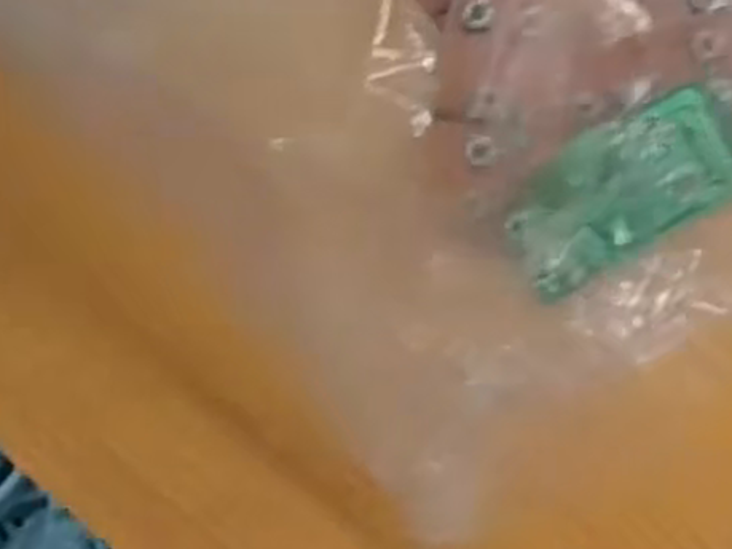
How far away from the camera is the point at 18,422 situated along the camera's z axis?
290 millimetres

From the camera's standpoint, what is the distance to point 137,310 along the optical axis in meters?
0.284

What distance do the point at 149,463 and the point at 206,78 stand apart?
0.282 feet

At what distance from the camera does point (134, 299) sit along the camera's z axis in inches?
11.19

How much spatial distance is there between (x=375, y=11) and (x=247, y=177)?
4.7 centimetres

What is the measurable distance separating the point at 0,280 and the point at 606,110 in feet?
0.461

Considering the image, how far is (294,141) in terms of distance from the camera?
27.5 centimetres

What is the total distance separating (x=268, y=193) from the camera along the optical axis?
27.4 centimetres

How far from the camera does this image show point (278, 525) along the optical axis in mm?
276

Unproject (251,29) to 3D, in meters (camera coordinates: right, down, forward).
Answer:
(-0.024, -0.053, 0.268)

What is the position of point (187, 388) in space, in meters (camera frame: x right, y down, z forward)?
(-0.038, 0.025, 0.283)

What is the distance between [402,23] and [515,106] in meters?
0.034

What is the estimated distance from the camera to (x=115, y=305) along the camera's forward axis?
0.286m

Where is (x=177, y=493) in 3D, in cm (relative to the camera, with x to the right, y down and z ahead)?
(-4.0, 4.8, 28.2)

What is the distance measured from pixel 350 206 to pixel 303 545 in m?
0.074

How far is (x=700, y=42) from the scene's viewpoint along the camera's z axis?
0.256 m

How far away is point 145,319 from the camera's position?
284 mm
